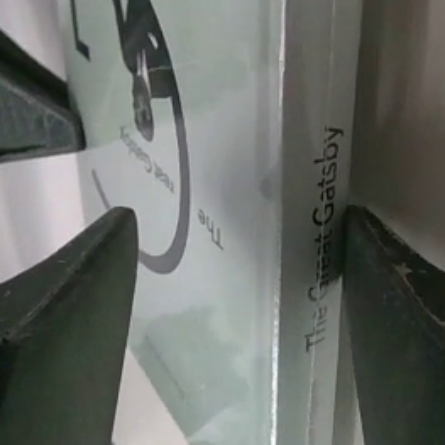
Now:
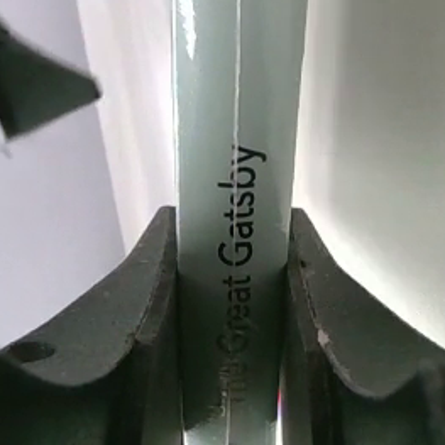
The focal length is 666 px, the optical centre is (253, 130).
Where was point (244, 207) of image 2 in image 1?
moved
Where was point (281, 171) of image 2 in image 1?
moved
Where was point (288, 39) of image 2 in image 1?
moved
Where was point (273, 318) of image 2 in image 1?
on the gripper
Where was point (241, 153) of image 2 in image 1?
moved
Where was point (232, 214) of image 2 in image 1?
moved
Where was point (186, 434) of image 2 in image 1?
on the gripper
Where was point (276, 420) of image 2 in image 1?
on the gripper
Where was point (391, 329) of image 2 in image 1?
on the gripper
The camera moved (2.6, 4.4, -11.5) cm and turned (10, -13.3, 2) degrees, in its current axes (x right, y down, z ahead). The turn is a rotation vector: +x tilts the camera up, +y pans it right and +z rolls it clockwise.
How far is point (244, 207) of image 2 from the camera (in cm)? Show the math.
In image 1: it moved, so can't triangulate
Estimated depth ≈ 10.0 cm
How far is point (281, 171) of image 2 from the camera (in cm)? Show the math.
In image 1: it moved, so can't triangulate
Estimated depth ≈ 10.0 cm
